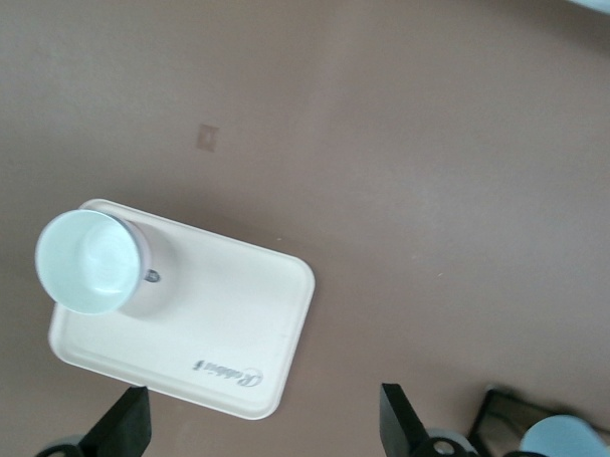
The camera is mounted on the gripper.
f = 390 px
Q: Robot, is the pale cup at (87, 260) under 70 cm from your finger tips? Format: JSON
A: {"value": true}
